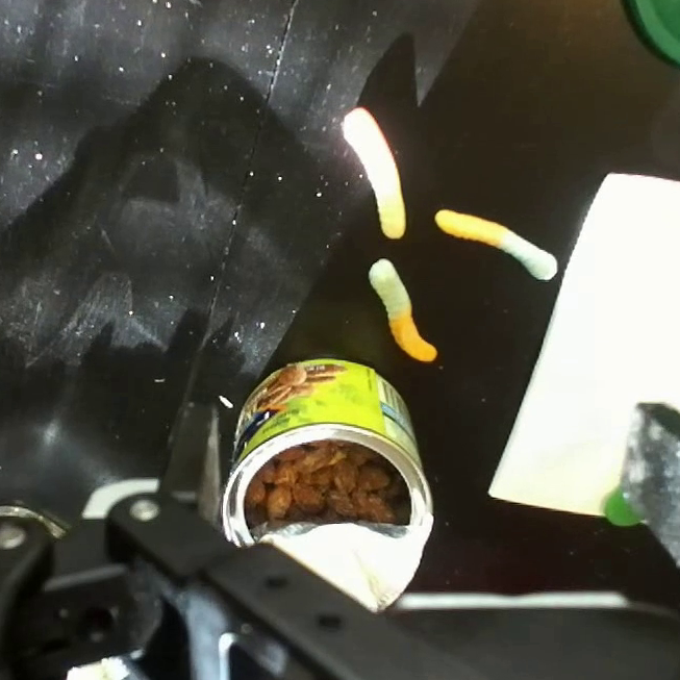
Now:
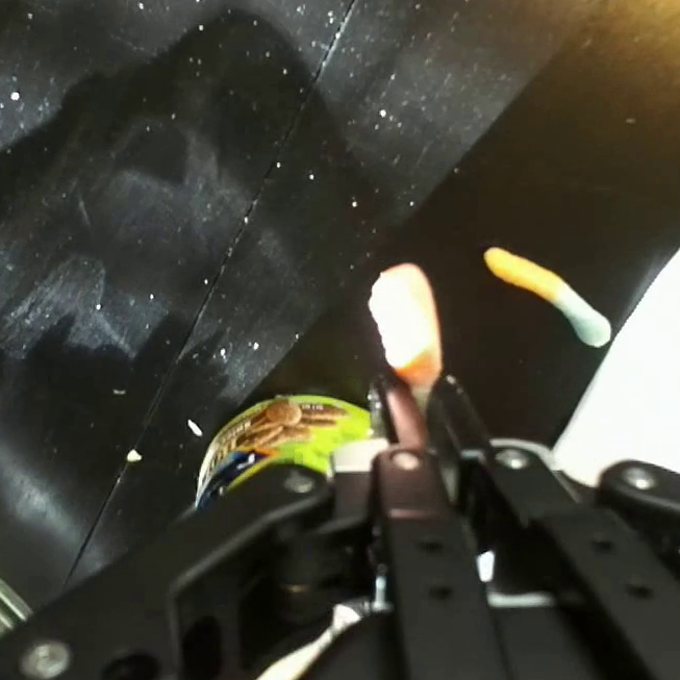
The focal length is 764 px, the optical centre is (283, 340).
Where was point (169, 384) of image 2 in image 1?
[198, 368]
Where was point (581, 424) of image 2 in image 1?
[551, 347]
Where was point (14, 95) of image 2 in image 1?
[37, 156]
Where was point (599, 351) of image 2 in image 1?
[551, 283]
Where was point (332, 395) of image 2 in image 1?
[332, 356]
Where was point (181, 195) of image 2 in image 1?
[179, 211]
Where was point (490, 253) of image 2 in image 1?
[440, 215]
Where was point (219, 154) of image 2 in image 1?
[202, 173]
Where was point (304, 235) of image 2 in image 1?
[283, 227]
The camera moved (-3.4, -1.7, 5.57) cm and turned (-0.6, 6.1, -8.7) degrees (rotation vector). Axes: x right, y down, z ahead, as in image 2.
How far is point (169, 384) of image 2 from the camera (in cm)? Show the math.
In image 1: (198, 368)
Lens distortion: small
With the camera's turn undone = (198, 368) rotated by (0.6, -6.1, 8.7) degrees = (112, 341)
Parallax in x = 112 − 169 = -57 px
Pixels from centre = 112 − 283 = -171 px
Depth = (focal length × move right − pixels from centre × move ahead) / parallax = (764 × (-3.4) − (-171) × 5.57) / (-57) = (-2597.6 − (-952.47)) / (-57) = -1645.13 / (-57) = 28.9 cm
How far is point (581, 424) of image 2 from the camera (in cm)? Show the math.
In image 1: (551, 347)
Lens distortion: small
With the camera's turn undone = (551, 347) rotated by (0.6, -6.1, 8.7) degrees = (459, 372)
Parallax in x = 459 − 581 = -122 px
Pixels from centre = 459 − 283 = 176 px
Depth = (focal length × move right − pixels from centre × move ahead) / parallax = (764 × (-3.4) − 176 × 5.57) / (-122) = (-2597.6 − 980.32) / (-122) = -3577.92 / (-122) = 29.3 cm
